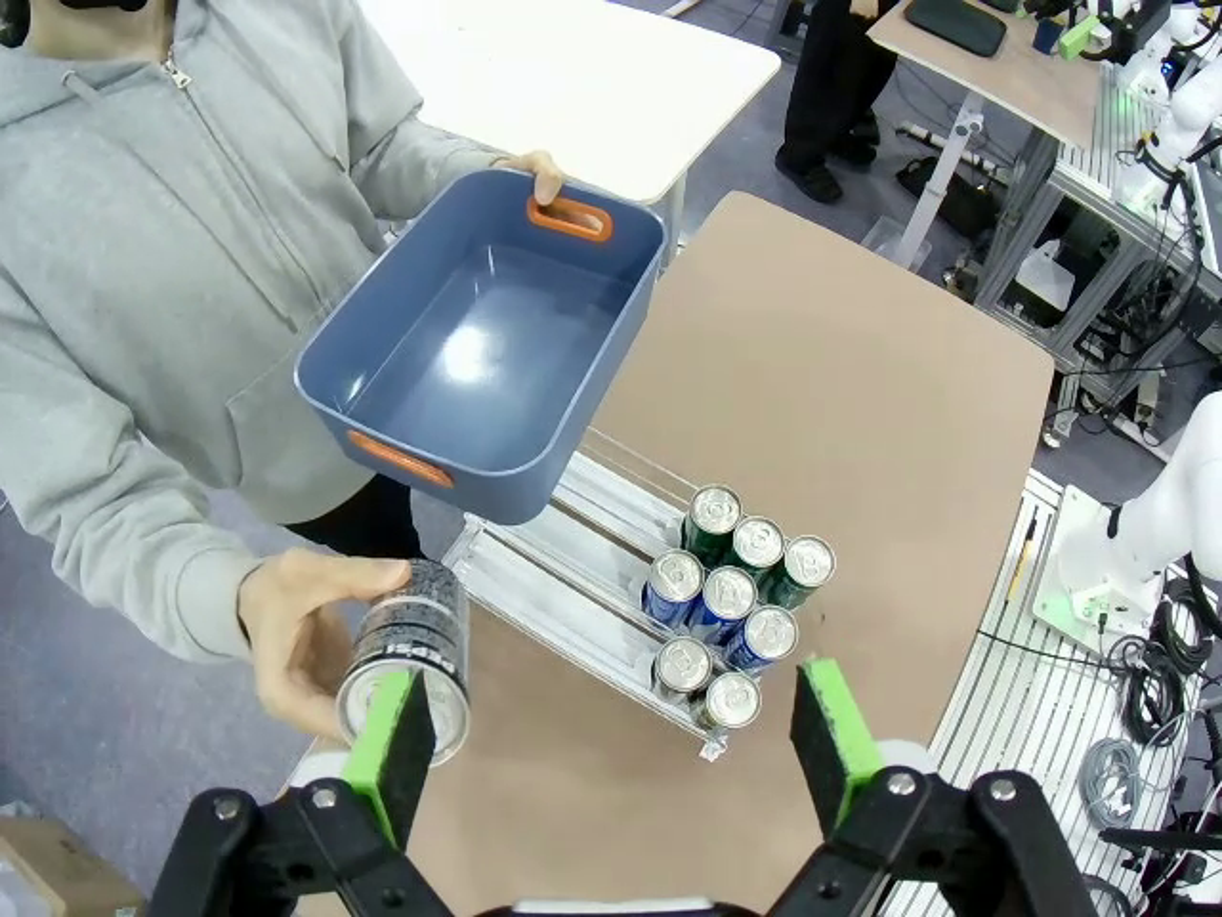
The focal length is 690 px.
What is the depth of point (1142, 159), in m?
1.231
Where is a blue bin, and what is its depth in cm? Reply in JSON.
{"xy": [461, 371], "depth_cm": 60.0}
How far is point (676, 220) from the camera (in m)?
1.429
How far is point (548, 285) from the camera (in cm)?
63.9
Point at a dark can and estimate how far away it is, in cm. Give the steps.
Pixel: (715, 511)
Edges: (688, 514), (732, 533)
Span in pixels = √((732 − 688)² + (533 − 514)²) = 48 px
Physical span ≈ 4.6 cm
Distance from the camera = focal length × physical span / span in pixels = 690 × 4.6 / 48 = 66.1 cm
